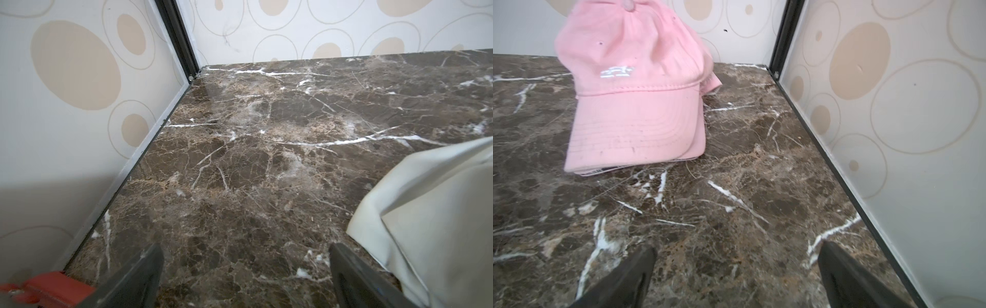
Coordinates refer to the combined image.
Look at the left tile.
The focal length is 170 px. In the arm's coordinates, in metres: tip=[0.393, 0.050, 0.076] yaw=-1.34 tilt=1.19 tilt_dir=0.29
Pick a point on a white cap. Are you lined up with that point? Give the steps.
White cap: pixel (426, 212)
Spot straight below the gripper: (256, 273)
Gap right in the image ≈ 0.127 m
Gap up in the image ≈ 0.026 m
Image right, in the arm's axes = (cos(yaw), sin(yaw)) = (cos(-1.34), sin(-1.34)) = (0.229, -0.973)
Image up, in the arm's axes = (-sin(yaw), cos(yaw)) = (0.973, 0.229)
Move = gap right × image right + gap up × image up = 0.127 × (0.229, -0.973) + 0.026 × (0.973, 0.229) = (0.054, -0.118) m
New position = tip + move = (0.393, 0.050) + (0.054, -0.118) = (0.447, -0.068) m
Length of the move = √(0.054² + (-0.118)²) = 0.130 m
Lined up (within 0.02 m)? 0.130 ≥ 0.02, so no
